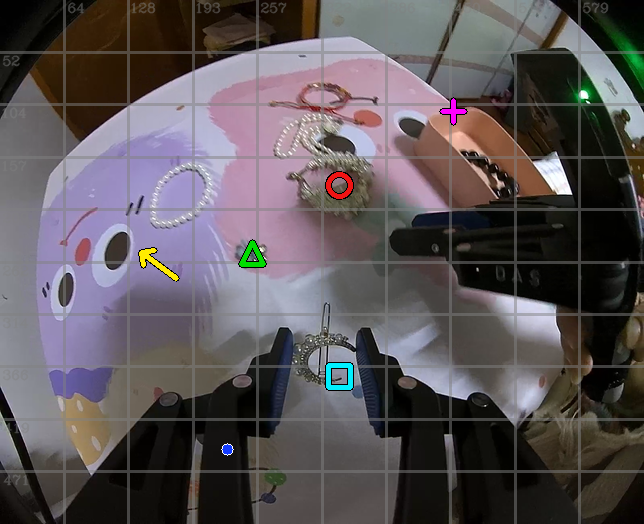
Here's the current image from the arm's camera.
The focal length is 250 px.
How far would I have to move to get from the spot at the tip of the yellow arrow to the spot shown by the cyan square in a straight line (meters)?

0.205

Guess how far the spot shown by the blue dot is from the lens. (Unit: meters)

0.048

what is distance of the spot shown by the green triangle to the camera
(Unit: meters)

0.193

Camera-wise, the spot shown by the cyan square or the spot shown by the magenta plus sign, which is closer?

spot shown by the cyan square

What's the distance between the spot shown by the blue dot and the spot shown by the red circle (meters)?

0.212

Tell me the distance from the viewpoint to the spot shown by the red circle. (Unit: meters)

0.215

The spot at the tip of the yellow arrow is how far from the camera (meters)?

0.188

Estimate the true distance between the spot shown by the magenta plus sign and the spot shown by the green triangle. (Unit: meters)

0.263

